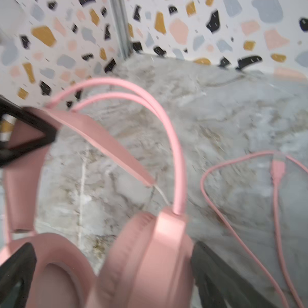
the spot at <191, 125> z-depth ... 37.7 cm
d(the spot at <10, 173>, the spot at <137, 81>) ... 42.2 cm
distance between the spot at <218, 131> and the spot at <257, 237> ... 17.5 cm
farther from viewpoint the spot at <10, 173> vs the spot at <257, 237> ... the spot at <257, 237>
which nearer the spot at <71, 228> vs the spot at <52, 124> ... the spot at <52, 124>
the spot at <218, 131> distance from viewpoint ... 36.3 cm
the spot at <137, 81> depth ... 49.5 cm
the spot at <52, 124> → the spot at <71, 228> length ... 18.7 cm
